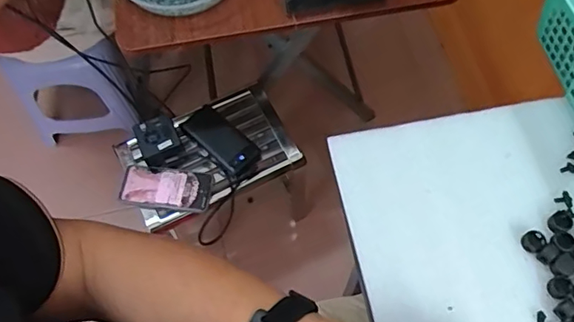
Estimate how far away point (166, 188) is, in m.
0.915
